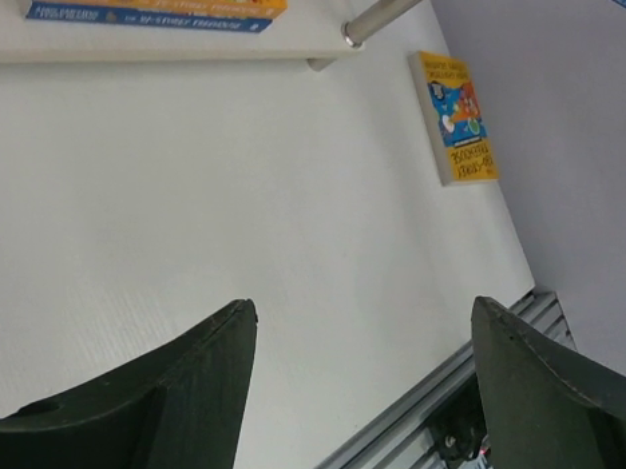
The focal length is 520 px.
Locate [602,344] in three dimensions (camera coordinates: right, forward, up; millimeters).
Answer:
(484, 828, -183)

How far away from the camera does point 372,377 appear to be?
0.558m

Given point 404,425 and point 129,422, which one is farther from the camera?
point 404,425

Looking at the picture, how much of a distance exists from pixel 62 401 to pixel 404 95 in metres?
0.697

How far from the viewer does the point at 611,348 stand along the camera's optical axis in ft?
2.682

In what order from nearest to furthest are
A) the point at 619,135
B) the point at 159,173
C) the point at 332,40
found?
1. the point at 159,173
2. the point at 332,40
3. the point at 619,135

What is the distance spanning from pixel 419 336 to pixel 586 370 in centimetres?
55.1

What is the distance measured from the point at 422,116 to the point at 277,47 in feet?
0.999

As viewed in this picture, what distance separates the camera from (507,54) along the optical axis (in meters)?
0.815

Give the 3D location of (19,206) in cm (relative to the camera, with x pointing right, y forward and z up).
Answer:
(-20.7, 38.7, 2.0)

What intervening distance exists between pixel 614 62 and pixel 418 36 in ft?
0.937

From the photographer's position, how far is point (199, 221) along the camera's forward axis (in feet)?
1.556

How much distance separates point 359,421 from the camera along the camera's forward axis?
0.533m

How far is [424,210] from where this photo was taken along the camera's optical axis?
687 mm

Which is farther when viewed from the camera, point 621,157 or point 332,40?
point 621,157

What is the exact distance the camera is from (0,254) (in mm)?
373

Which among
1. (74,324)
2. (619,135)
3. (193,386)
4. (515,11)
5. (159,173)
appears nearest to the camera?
(193,386)

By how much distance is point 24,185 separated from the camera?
39.3 centimetres

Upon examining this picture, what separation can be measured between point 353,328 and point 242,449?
0.174m

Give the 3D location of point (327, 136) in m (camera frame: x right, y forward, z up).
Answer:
(0.017, 0.603, 0.112)

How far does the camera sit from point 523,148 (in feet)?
2.734

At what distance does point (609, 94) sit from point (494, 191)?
217 mm

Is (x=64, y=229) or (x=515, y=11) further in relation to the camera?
(x=515, y=11)
